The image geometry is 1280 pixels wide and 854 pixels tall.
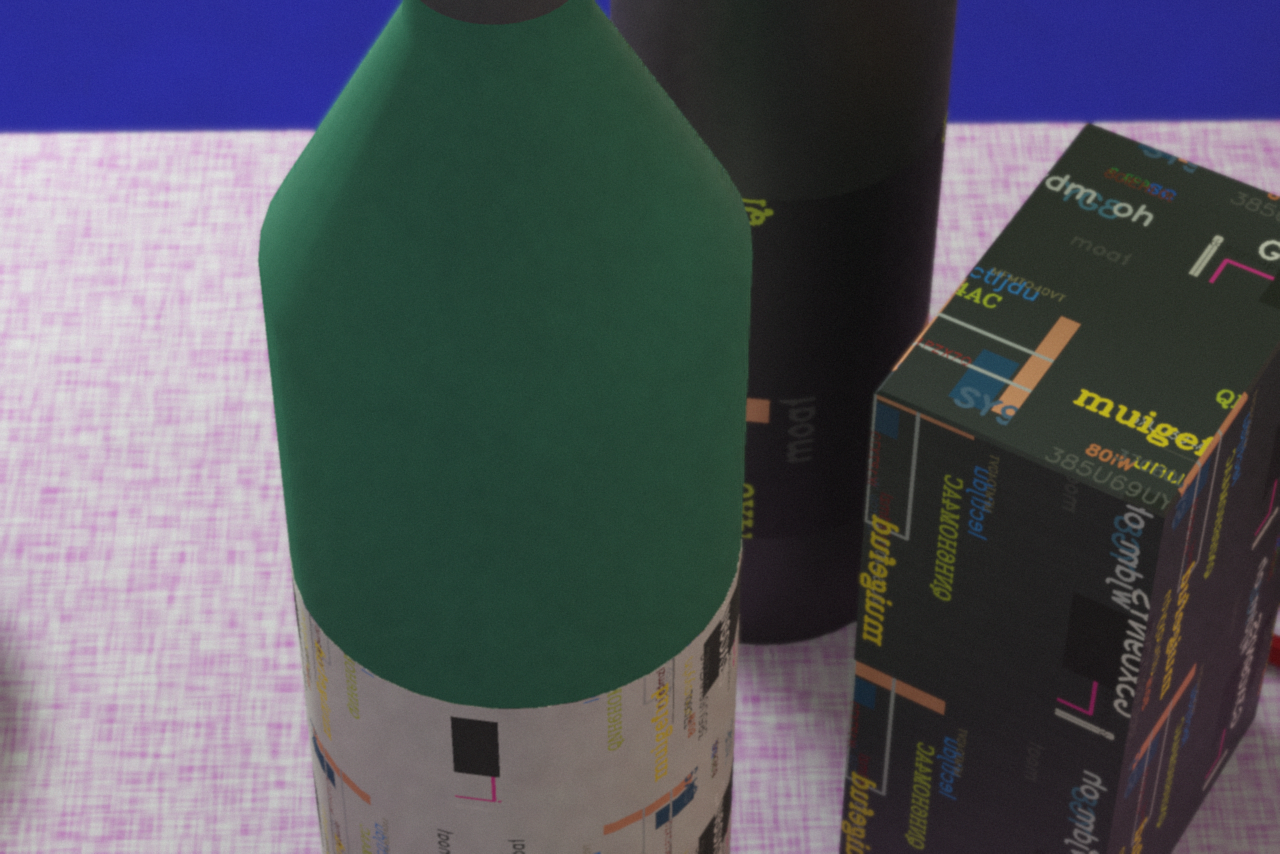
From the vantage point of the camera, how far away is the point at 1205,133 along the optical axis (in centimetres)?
97.2

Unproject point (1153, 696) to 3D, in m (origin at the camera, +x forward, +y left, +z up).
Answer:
(0.706, -0.107, -0.056)

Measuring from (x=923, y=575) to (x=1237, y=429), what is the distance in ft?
0.237

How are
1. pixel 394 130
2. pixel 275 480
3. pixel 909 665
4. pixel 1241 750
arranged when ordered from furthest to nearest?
pixel 275 480 → pixel 1241 750 → pixel 909 665 → pixel 394 130

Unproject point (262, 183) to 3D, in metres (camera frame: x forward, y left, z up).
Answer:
(0.956, 0.107, 0.069)

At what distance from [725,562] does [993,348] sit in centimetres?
8.0

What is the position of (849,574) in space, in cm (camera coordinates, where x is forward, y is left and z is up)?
(83.0, -5.1, -3.6)

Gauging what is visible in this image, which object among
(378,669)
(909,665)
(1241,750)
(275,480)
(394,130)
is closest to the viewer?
(394,130)

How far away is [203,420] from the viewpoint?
0.893 meters

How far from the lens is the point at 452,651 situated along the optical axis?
24.34 inches

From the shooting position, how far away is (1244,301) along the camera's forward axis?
2.262 ft

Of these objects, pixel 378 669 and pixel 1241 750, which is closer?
pixel 378 669

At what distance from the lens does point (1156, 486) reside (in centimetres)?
65.4

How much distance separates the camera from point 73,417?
2.931 ft

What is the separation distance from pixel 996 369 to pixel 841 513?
0.141 m

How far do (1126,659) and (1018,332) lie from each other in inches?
2.74

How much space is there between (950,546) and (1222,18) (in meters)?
1.358

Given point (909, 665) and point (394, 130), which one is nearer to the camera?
point (394, 130)

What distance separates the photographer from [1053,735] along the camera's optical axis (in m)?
0.712

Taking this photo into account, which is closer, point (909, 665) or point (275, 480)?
point (909, 665)

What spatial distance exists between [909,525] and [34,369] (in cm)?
30.6

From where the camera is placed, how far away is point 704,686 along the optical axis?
0.655 m

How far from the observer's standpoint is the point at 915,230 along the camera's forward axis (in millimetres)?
759
